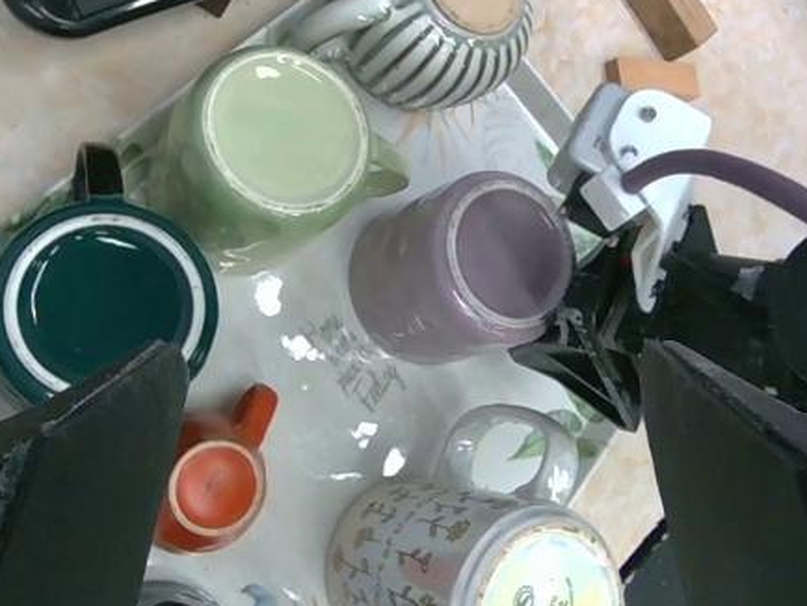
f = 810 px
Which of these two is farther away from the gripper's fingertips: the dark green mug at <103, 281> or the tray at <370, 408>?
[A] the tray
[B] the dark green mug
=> [A] the tray
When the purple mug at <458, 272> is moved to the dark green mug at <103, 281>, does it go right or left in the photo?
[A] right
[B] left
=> [B] left
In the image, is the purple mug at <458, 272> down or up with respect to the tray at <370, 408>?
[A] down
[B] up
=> [B] up
